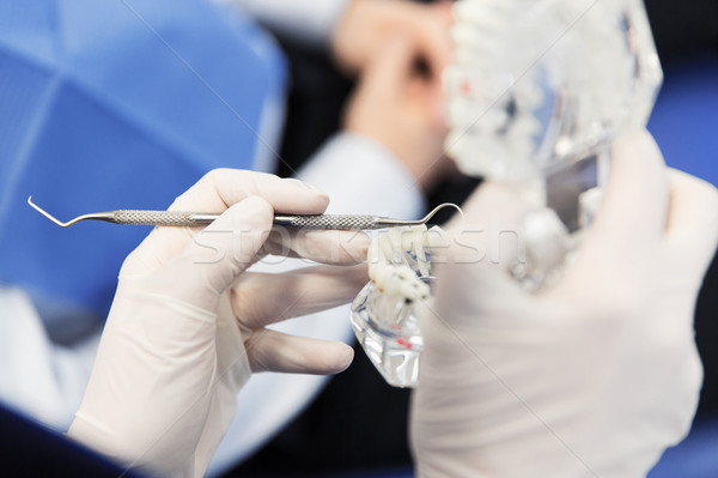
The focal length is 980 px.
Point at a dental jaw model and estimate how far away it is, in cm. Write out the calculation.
Location: (395, 301)
Endpoints: (387, 381), (405, 228)
Size in the image = sqrt((405 - 387)^2 + (381 - 228)^2) = 154 px
True size ≈ 5.9 cm
Distance from the camera = focal length * true size / size in the image = 980 * 5.9 / 154 = 37.5 cm
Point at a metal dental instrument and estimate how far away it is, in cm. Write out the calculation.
Location: (207, 218)
Endpoints: (28, 200), (458, 211)
Size in the image = sqrt((458 - 28)^2 + (211 - 200)^2) = 430 px
True size ≈ 16.2 cm
Distance from the camera = focal length * true size / size in the image = 980 * 16.2 / 430 = 36.9 cm
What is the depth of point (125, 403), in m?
0.363
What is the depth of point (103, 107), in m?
0.451
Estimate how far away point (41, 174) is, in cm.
43.3
